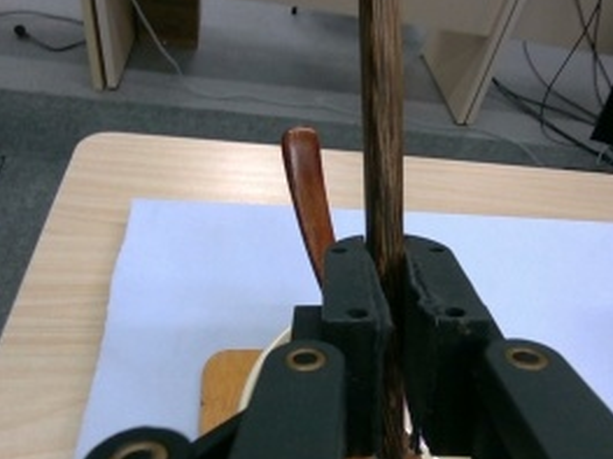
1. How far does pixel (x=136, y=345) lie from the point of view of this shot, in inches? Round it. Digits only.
10
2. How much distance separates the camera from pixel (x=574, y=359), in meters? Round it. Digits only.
0.29
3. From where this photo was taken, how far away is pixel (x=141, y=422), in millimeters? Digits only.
232
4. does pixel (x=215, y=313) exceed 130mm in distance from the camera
yes
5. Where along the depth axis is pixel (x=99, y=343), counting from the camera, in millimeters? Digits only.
278
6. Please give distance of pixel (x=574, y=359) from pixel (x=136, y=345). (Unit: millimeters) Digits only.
247
